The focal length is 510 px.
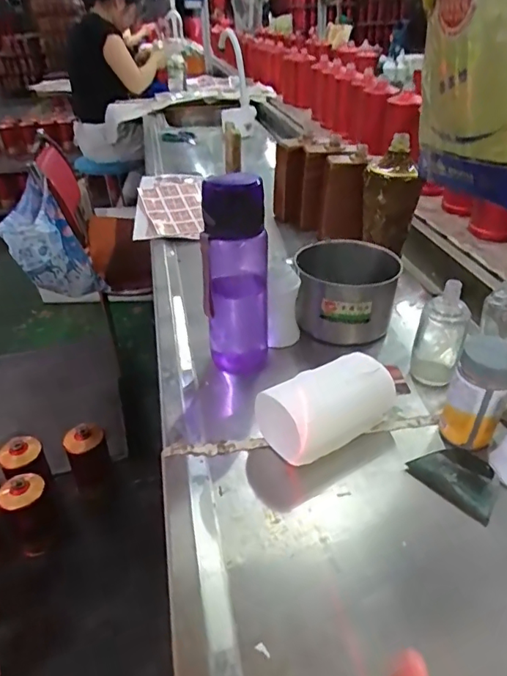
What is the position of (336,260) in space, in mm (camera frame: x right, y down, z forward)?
(113, -105, 696)

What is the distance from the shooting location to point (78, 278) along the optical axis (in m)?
1.263

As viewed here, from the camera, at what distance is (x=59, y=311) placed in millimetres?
2024

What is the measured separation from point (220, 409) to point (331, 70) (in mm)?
1301

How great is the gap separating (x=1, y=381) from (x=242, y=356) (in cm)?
114.5

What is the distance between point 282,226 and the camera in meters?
1.060

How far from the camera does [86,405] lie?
4.864 ft

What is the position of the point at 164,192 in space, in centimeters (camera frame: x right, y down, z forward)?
(-18.7, -30.6, 107.6)

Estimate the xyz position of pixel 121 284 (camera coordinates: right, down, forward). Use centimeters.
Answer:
(-35.2, -14.2, 137.2)

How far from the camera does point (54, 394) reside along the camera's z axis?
4.860 ft

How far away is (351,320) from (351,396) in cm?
16.3

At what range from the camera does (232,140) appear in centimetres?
104.3

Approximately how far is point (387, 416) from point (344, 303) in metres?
0.152

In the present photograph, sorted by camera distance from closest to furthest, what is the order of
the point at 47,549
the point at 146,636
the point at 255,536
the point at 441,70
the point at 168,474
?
1. the point at 441,70
2. the point at 255,536
3. the point at 168,474
4. the point at 146,636
5. the point at 47,549

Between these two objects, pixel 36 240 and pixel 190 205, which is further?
pixel 36 240

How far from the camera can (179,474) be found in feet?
1.591

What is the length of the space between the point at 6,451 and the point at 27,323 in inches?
43.67

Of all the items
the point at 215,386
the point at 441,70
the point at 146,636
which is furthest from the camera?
the point at 146,636

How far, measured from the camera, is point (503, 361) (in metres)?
0.467

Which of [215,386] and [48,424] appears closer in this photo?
[215,386]

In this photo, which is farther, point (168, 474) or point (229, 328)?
point (229, 328)

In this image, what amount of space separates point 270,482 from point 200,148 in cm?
156.9

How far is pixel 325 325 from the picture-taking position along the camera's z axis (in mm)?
663
